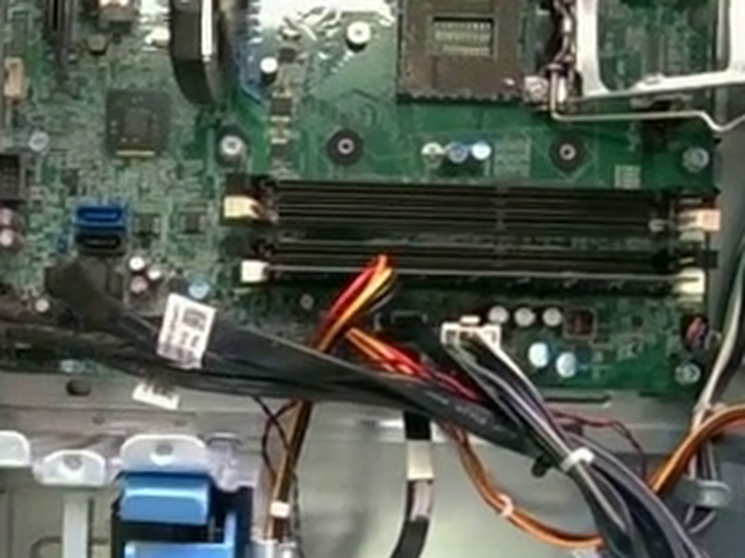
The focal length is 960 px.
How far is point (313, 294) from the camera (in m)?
0.32
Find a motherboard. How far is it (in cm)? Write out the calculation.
Location: (279, 30)
Opposite edges: (0, 71), (670, 104)
Apparent size = sqrt((670 - 0)**2 + (104 - 71)**2) = 671 px
Physical size ~ 22.3 cm
Depth = focal length * physical size / apparent size = 960 * 22.3 / 671 = 31.9 cm
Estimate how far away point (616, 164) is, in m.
0.32
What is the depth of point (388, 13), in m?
0.32
